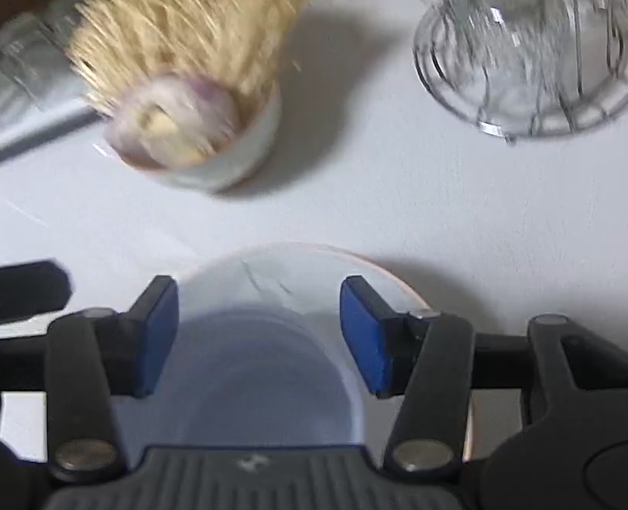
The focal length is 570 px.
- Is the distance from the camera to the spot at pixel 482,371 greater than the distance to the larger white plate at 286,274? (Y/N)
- N
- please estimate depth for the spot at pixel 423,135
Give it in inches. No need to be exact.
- About 14 inches
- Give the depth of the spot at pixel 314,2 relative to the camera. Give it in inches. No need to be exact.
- About 18 inches
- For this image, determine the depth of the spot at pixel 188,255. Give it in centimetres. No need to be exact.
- About 38 centimetres
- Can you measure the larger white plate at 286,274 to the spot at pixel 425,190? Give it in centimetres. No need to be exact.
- About 11 centimetres
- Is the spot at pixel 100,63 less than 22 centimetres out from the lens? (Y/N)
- N
